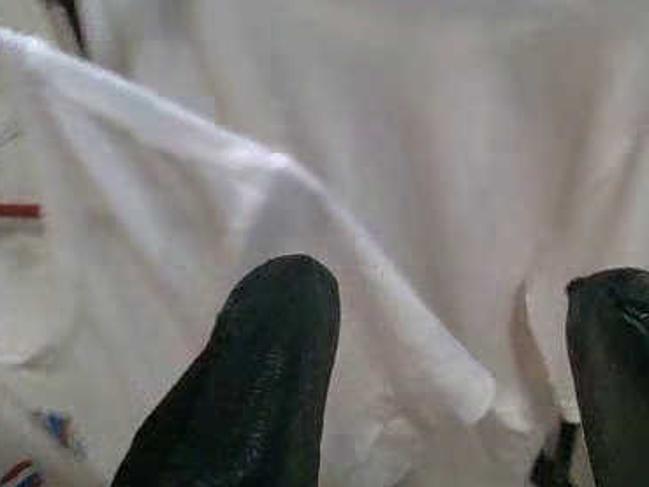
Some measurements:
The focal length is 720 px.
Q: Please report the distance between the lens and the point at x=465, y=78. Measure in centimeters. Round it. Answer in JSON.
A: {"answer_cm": 38}
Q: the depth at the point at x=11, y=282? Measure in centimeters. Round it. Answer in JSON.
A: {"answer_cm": 36}
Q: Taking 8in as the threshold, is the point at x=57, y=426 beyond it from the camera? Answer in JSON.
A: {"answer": true}
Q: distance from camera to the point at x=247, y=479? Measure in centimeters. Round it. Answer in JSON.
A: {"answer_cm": 6}
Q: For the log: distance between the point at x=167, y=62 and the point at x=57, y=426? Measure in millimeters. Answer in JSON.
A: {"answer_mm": 217}
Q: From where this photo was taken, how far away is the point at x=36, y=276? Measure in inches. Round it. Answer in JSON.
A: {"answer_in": 14}
